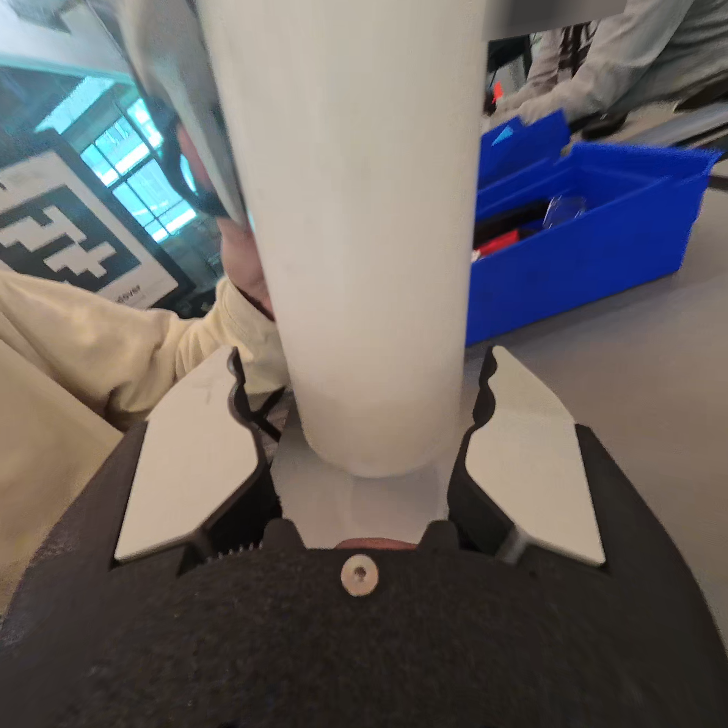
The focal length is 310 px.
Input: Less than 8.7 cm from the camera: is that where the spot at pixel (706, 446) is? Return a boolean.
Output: false
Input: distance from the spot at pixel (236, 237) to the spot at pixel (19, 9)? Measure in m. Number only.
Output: 4.178
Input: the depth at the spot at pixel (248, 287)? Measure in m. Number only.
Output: 0.216
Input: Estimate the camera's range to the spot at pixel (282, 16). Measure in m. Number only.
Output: 0.059
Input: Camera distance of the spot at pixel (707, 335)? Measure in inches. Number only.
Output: 9.5
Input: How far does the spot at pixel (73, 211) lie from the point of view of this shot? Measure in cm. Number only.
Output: 51.8
